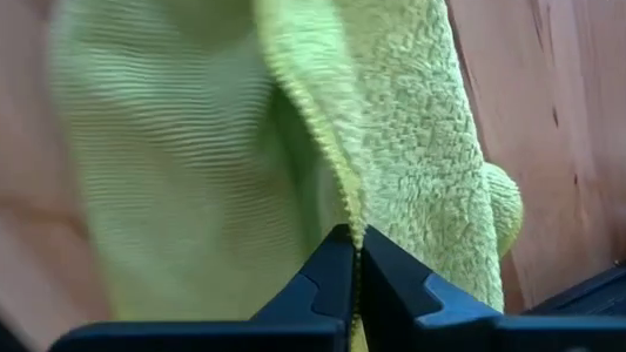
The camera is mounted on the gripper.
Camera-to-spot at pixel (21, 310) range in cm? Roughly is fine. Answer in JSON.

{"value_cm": 16}

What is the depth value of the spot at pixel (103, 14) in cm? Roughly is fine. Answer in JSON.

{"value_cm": 13}

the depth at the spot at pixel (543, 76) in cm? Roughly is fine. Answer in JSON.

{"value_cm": 18}

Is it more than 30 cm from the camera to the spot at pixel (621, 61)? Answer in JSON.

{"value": false}

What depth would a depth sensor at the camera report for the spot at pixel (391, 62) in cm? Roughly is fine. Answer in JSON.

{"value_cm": 14}

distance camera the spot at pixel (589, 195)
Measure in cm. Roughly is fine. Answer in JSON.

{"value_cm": 20}

